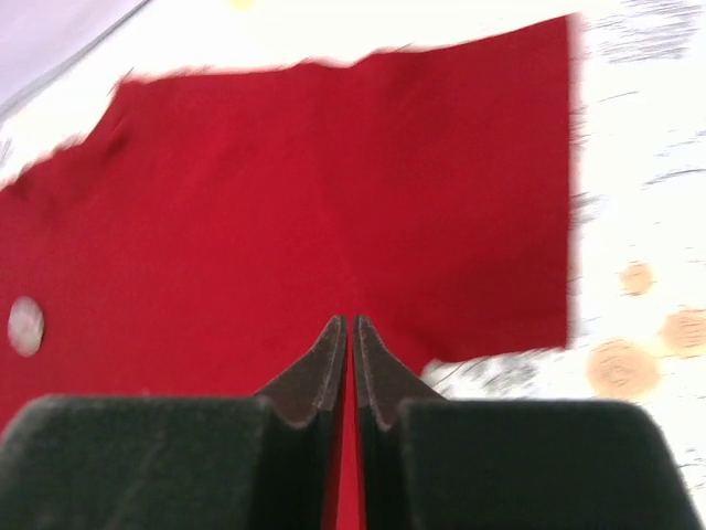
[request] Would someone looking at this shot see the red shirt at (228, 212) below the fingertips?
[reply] No
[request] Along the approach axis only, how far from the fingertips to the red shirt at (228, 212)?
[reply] Around 161 millimeters
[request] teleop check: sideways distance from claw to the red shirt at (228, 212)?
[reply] 93 millimeters left
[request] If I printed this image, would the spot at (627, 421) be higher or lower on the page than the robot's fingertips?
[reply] Lower
